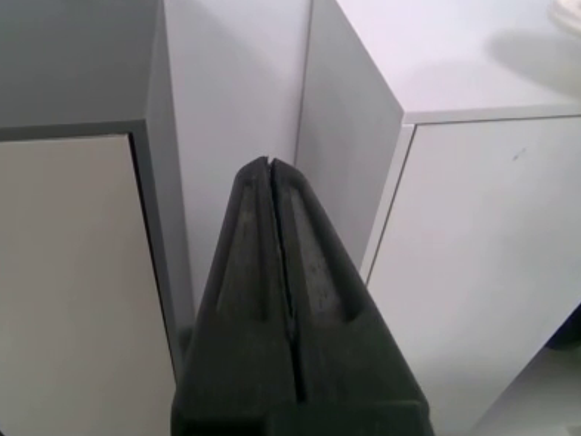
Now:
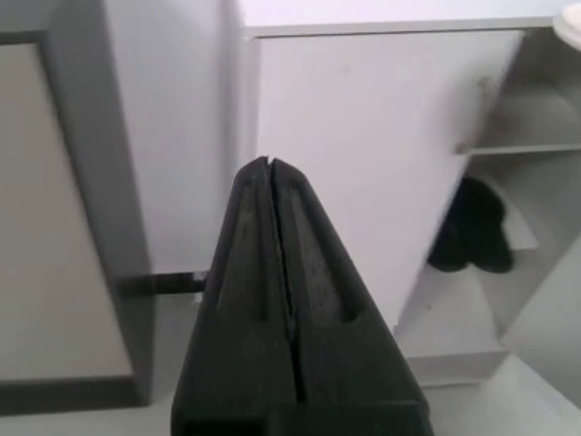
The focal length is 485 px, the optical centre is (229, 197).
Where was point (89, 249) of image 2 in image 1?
[162, 346]
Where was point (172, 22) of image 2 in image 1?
[246, 66]
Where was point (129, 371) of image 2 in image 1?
out of view
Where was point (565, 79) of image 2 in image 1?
out of view
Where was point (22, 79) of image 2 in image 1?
[107, 176]
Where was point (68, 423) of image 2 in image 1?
out of view
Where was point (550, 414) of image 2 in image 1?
out of view
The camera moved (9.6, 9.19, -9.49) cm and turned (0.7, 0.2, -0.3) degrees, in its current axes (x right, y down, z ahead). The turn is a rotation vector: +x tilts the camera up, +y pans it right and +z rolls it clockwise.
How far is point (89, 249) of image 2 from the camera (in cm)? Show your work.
Match in image 1: (162, 346)
Lens distortion: small
Without the rotation = (162, 346) rotated by (-0.7, -0.2, 0.3) degrees = (159, 352)
Shift in y = 352 − 249 = 103 px
Pixels from centre = 352 − 197 = 155 px
Depth = (focal length × move down − pixels from centre × move ahead) ÷ shift = (485 × 9.19 − 155 × (-9.49)) ÷ 103 = (4457.15 − (-1470.95)) ÷ 103 = 5928.1 ÷ 103 = 57.6 cm
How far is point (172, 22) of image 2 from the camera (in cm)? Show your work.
Match in image 1: (246, 66)
Lens distortion: small
Without the rotation = (246, 66) rotated by (-0.7, -0.2, 0.3) degrees = (245, 72)
Shift in x = 245 − 172 = 73 px
Pixels from centre = 245 − 229 = 16 px
Depth = (focal length × move right − pixels from centre × move ahead) ÷ shift = (485 × 9.6 − 16 × (-9.49)) ÷ 73 = (4656 − (-151.84)) ÷ 73 = 4807.84 ÷ 73 = 65.9 cm
